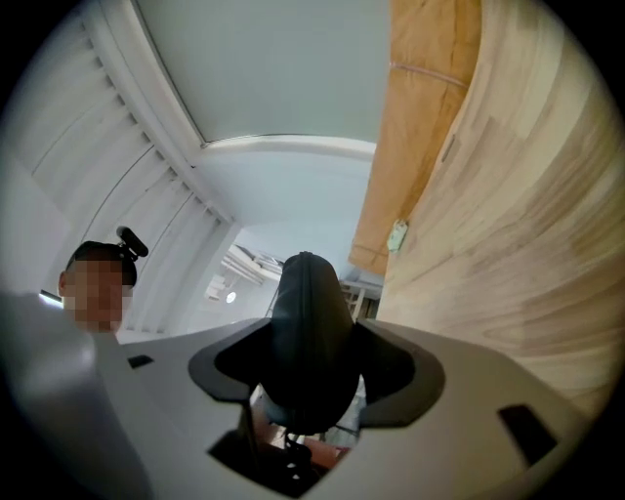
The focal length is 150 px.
the spot at pixel <400, 344> z-depth - 0.062 m
distance the spot at pixel <212, 164> to the spot at pixel <187, 214> - 0.829 m
far object the spot at pixel <364, 280> vs the spot at pixel <427, 277> - the spot at pixel <364, 280>
the spot at pixel <212, 164> distance from viewpoint - 1.101 m
